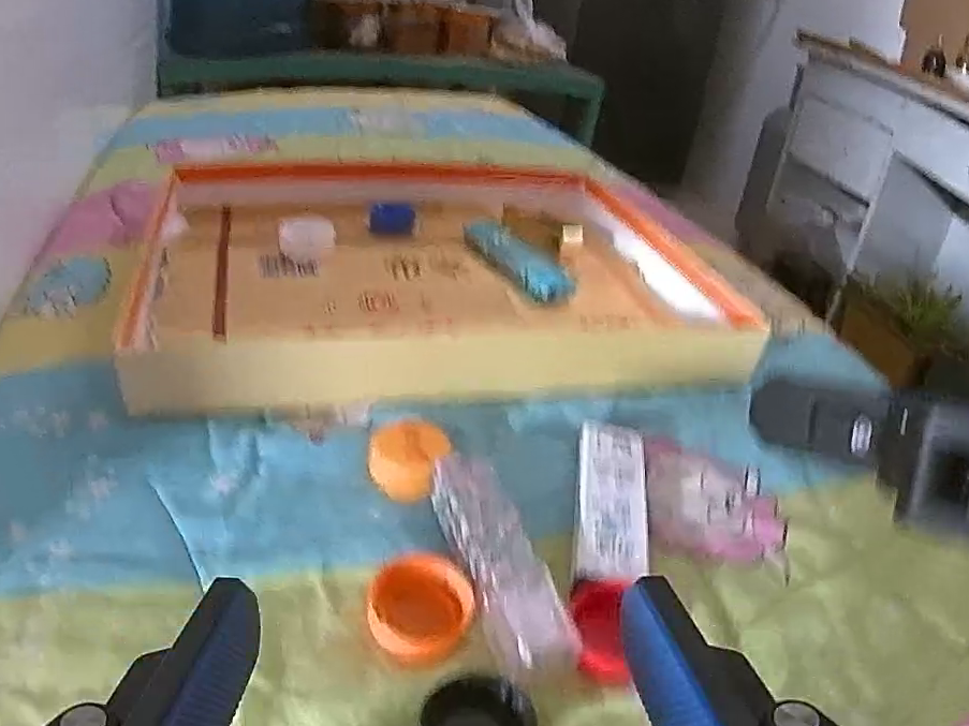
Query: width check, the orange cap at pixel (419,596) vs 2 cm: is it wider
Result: Yes
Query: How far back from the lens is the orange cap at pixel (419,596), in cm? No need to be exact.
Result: 19 cm
